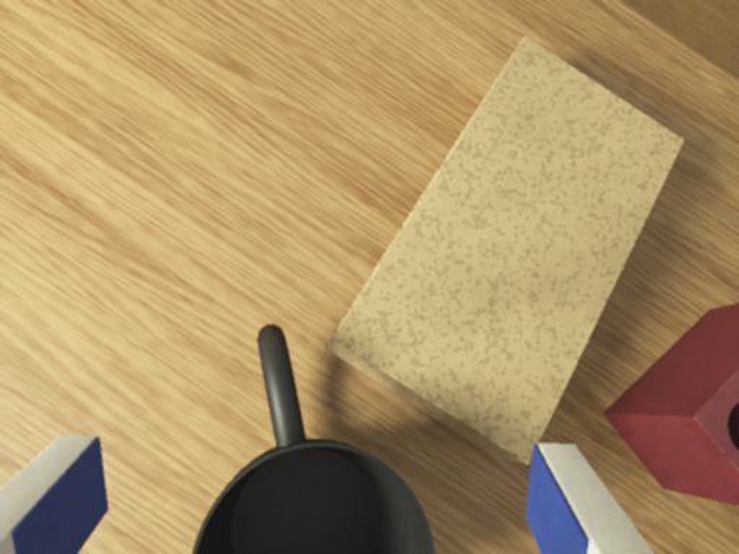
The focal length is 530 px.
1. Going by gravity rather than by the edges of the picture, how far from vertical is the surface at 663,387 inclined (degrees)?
0°.
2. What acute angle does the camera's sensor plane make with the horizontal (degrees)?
16°.
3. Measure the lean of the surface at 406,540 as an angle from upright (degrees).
4°.
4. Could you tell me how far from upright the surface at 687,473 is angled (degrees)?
0°.
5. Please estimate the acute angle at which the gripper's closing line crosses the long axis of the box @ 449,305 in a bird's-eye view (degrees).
59°.
